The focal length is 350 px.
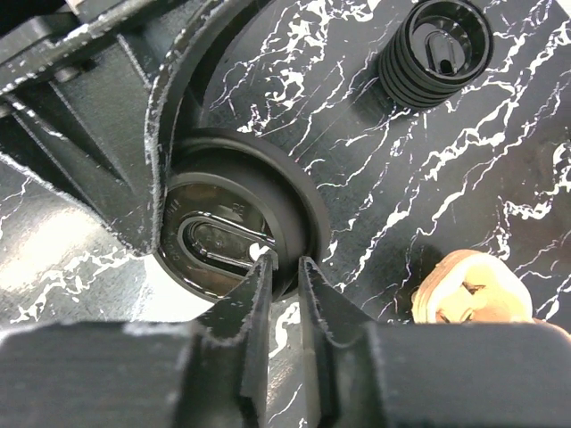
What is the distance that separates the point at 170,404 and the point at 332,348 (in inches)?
0.78

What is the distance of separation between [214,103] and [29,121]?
269 mm

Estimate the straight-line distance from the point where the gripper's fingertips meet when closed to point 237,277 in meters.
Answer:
0.03

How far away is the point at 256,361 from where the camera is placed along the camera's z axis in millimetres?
76

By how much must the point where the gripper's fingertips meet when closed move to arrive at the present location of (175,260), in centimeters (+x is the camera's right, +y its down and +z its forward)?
(-5.4, 0.2, 2.1)

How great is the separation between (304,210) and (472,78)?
0.28 meters

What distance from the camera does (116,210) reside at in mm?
137

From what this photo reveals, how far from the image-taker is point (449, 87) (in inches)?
12.92

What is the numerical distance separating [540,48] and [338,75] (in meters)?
0.27

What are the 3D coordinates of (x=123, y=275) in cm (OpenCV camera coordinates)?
(-16.8, 5.8, 35.3)

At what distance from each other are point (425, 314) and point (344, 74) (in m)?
0.27

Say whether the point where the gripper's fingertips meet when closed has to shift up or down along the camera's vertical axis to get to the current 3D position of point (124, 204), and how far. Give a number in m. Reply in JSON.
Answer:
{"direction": "up", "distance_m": 0.024}

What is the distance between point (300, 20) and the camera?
0.38 m

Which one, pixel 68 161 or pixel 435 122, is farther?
pixel 435 122

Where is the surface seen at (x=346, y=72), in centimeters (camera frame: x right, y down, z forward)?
(6.4, -16.2, 38.9)

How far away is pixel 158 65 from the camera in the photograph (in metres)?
0.10

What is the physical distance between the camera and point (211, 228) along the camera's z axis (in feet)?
0.52

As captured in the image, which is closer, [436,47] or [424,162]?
[436,47]

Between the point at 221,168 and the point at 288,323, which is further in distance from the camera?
the point at 288,323

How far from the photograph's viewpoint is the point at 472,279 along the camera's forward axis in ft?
1.22

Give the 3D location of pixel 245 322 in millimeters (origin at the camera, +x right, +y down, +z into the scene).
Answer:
(-10, 24, 80)

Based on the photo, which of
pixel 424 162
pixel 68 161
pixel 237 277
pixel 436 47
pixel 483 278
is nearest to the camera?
pixel 68 161

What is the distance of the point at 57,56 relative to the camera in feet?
0.29

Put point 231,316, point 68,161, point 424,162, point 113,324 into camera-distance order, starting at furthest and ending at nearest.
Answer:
point 424,162 > point 68,161 > point 231,316 > point 113,324

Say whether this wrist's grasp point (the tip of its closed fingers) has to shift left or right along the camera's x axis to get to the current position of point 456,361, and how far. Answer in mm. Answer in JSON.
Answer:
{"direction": "right", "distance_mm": 17}

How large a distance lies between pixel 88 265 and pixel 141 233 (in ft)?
0.82

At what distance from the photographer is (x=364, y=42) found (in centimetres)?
39.2
